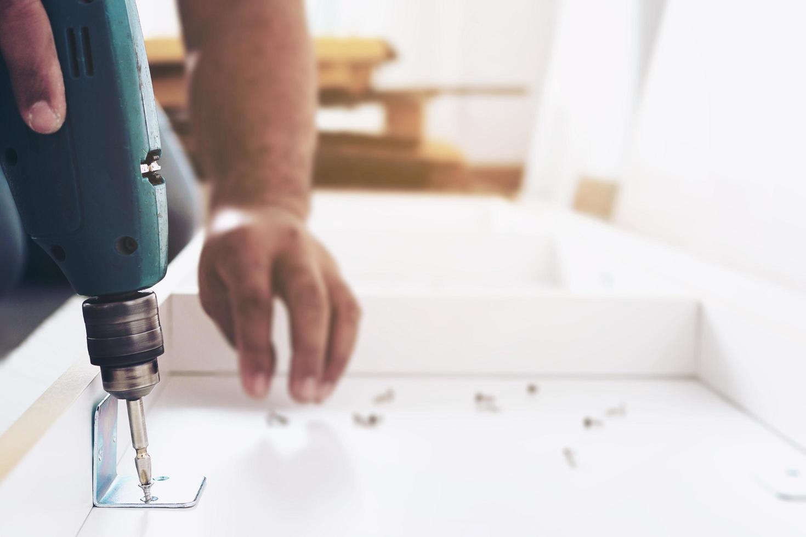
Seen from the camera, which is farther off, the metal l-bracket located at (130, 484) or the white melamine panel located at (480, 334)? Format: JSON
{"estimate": "white melamine panel"}
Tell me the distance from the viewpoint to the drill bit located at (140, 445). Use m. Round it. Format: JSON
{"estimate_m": 0.44}
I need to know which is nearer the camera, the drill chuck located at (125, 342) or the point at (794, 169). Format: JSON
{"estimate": "drill chuck located at (125, 342)"}
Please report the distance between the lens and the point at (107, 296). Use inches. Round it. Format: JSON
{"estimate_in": 16}
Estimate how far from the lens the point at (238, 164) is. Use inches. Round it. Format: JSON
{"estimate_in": 27}
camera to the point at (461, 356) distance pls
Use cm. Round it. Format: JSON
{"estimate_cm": 67}
